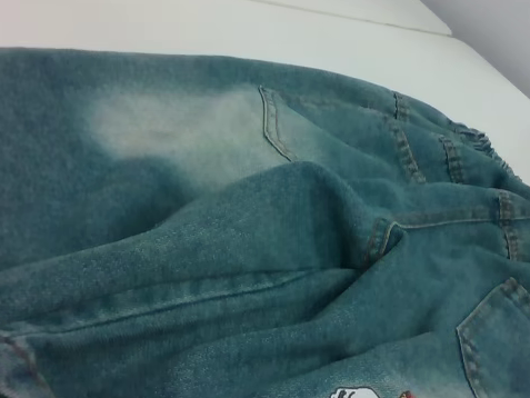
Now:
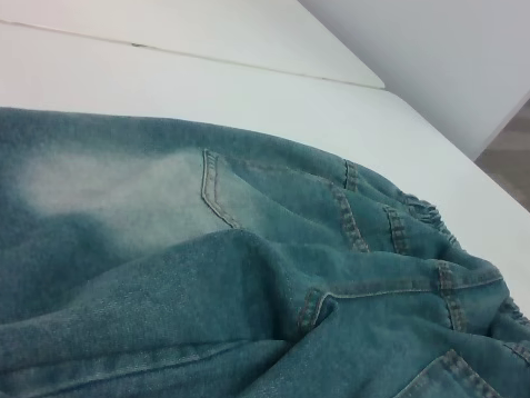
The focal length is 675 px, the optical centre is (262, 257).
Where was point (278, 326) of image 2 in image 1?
[346, 255]
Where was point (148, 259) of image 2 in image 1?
[222, 191]
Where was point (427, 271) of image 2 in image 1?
[487, 201]
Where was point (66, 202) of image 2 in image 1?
[135, 140]
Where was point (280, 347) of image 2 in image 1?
[350, 275]
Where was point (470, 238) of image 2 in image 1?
[522, 171]
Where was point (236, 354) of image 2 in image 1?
[308, 282]
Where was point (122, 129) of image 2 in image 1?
[180, 68]
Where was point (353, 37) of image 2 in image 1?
out of view
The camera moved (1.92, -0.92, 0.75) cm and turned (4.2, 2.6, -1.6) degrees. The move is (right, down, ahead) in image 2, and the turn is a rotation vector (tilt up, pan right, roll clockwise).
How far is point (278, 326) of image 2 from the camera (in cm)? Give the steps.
Match in image 1: (346, 255)
Lens distortion: small
With the camera's turn undone = (346, 255) rotated by (-4.2, -2.6, 1.6) degrees = (315, 306)
Parallax in x = 315 − 278 = 37 px
Pixels from centre = 315 − 262 = 53 px
Depth = (focal length × move right − pixels from centre × move ahead) / parallax = (675 × 1.92 − 53 × 0.75) / 37 = (1296 − 39.75) / 37 = 1256.25 / 37 = 34.0 cm
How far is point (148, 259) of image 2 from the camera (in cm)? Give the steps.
Match in image 1: (222, 191)
Lens distortion: small
With the camera's turn undone = (222, 191) rotated by (-4.2, -2.6, 1.6) degrees = (193, 239)
Parallax in x = 193 − 148 = 45 px
Pixels from centre = 193 − 262 = -69 px
Depth = (focal length × move right − pixels from centre × move ahead) / parallax = (675 × 1.92 − (-69) × 0.75) / 45 = (1296 − (-51.75)) / 45 = 1347.75 / 45 = 29.9 cm
